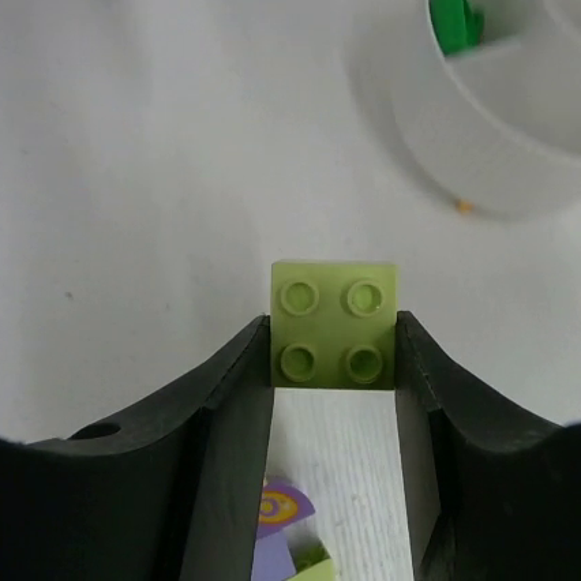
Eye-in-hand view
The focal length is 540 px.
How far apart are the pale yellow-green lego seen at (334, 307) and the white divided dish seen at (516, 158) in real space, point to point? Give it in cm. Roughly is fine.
around 15 cm
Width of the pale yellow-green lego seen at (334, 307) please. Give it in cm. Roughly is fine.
around 3 cm
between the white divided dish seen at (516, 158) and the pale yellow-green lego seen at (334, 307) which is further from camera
the white divided dish
